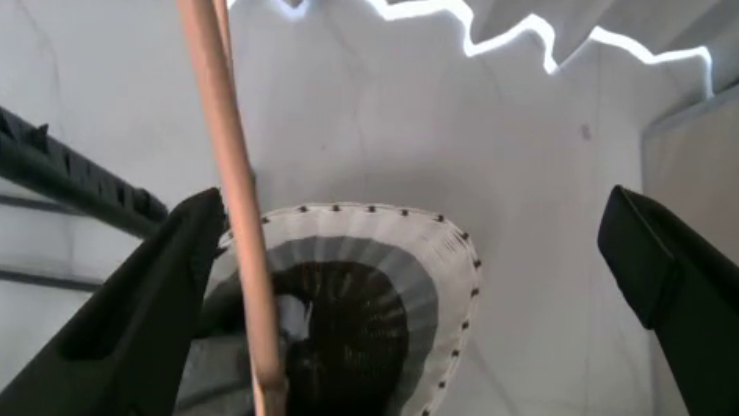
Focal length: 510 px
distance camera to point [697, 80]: 1.162 metres
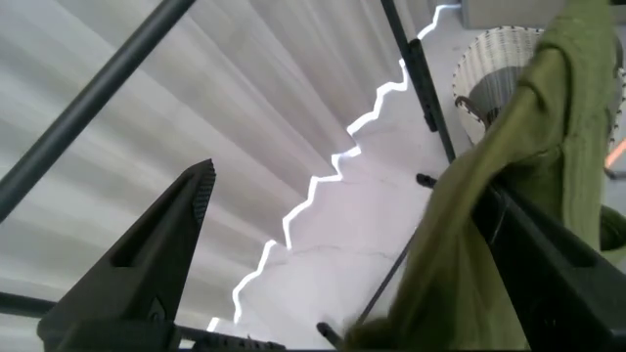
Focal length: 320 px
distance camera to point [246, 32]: 1.058 metres
